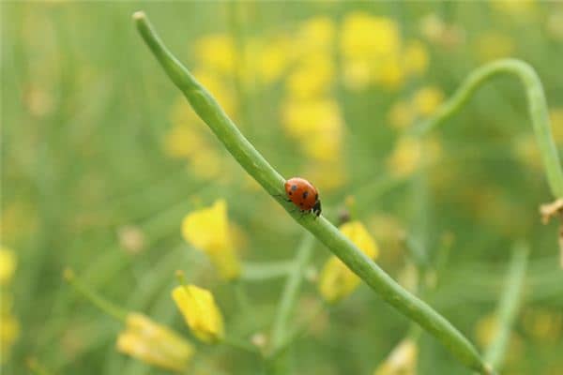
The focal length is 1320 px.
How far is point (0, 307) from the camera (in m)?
0.305
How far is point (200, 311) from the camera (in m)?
0.204
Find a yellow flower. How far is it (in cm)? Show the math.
Location: (340, 271)
Opposite edges: (327, 301), (364, 227)
Size in pixels = √((364 - 327)² + (301 - 227)²) = 83 px
Real size ≈ 1.4 cm
Depth = focal length × real size / size in pixels = 1320 × 1.4 / 83 = 22.3 cm
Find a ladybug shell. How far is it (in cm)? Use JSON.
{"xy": [301, 193], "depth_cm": 19.2}
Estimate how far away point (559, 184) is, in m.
0.193
